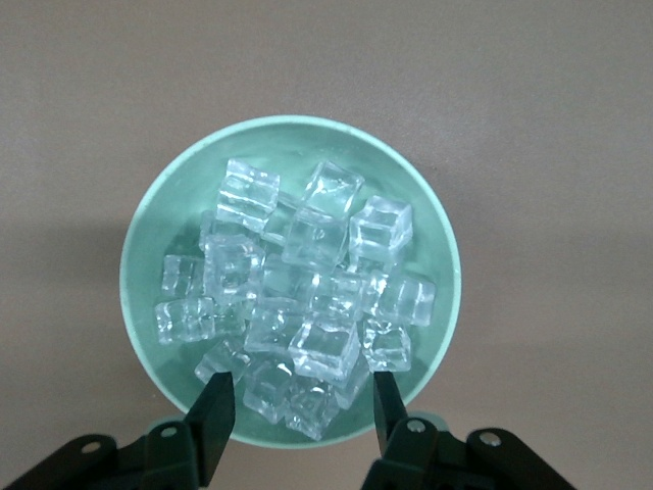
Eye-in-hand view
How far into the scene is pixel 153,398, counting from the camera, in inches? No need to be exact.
8 inches.

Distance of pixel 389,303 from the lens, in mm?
171 millimetres.

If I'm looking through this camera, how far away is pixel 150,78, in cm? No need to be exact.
19 centimetres.

